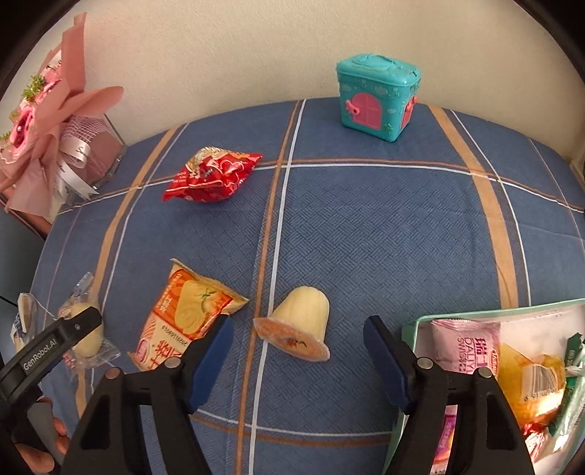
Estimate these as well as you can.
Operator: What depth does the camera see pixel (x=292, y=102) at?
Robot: 26.8 centimeters.
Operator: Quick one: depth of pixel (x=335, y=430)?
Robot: 11.2 centimeters.
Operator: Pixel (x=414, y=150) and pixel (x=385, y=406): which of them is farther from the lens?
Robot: Pixel (x=414, y=150).
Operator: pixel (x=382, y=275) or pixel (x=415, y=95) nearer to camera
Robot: Pixel (x=382, y=275).
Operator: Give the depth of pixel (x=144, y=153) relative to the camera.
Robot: 29.1 centimeters.
